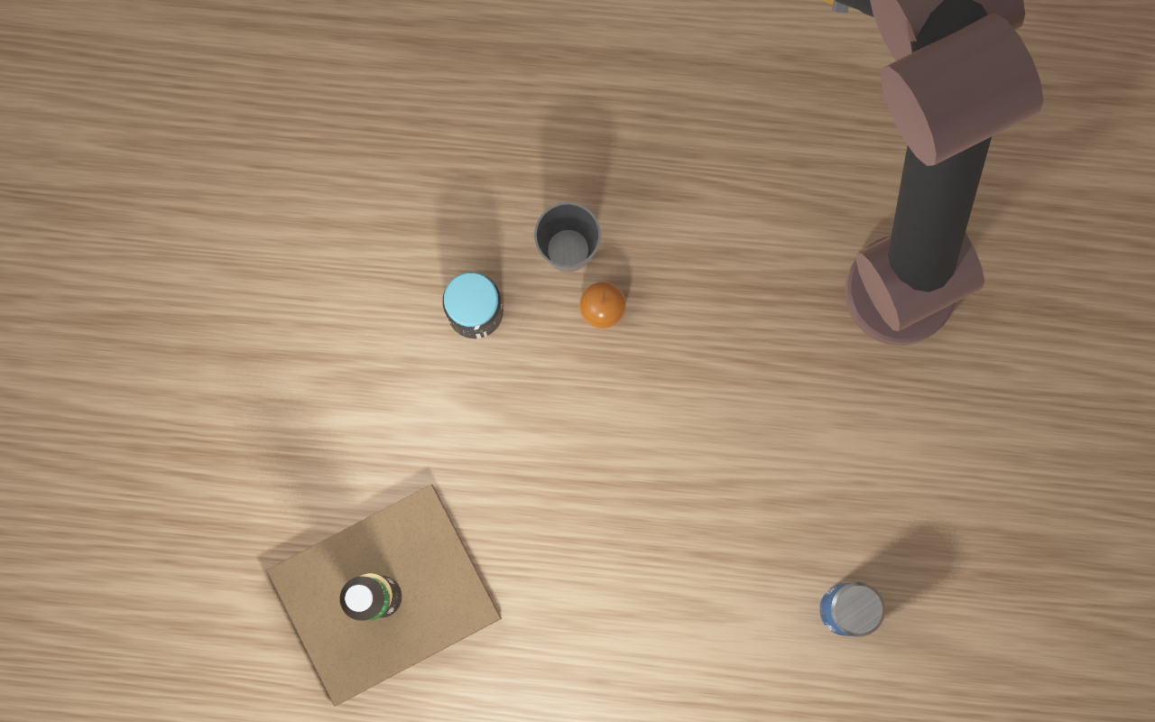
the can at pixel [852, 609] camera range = 2.28 m
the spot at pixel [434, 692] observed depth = 2.39 m
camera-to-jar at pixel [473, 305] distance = 2.36 m
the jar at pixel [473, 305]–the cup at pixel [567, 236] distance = 0.19 m
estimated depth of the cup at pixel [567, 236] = 2.47 m
